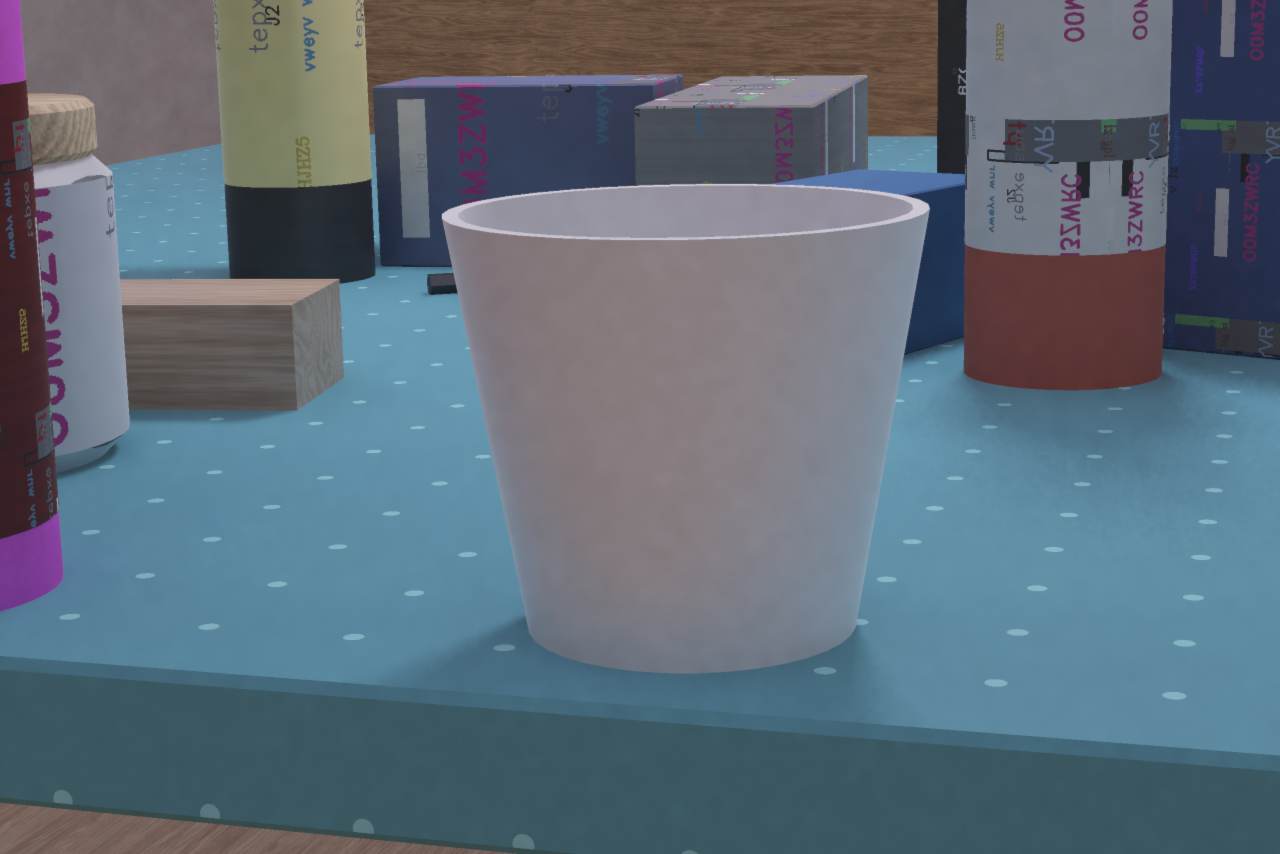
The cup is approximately 3.0 in in width.
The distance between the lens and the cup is 15.4 in.
